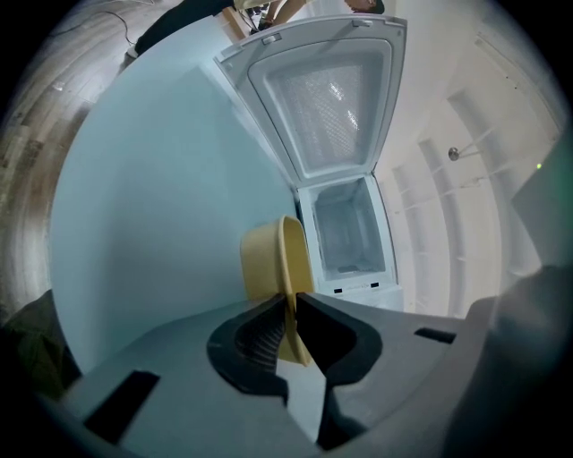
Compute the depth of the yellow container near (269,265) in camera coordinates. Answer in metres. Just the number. 0.119
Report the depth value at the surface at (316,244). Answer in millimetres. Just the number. 382
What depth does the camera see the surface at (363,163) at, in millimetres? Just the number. 307
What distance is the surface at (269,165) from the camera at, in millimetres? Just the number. 257
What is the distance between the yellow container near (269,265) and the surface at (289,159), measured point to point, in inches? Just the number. 9.7
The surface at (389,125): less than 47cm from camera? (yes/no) yes
